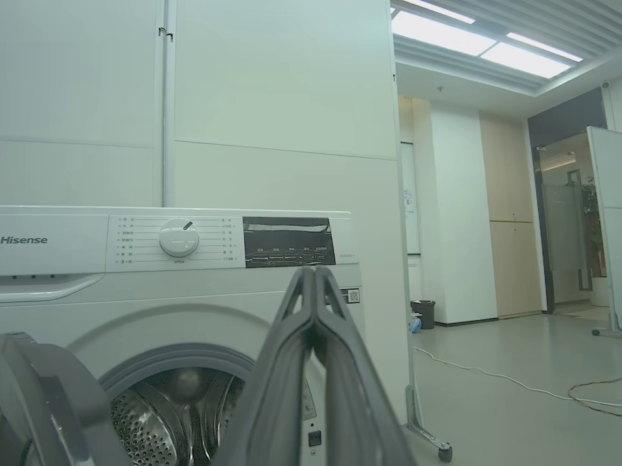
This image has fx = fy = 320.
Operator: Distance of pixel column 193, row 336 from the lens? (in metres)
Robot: About 0.42 m.
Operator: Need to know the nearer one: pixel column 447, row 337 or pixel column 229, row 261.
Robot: It looks like pixel column 229, row 261 is nearer.
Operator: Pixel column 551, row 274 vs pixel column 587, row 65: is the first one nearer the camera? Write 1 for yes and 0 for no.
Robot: 0
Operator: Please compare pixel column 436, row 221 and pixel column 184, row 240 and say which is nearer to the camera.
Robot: Looks like pixel column 184, row 240.
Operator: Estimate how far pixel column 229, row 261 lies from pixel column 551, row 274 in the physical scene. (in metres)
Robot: The distance is about 4.30 m.
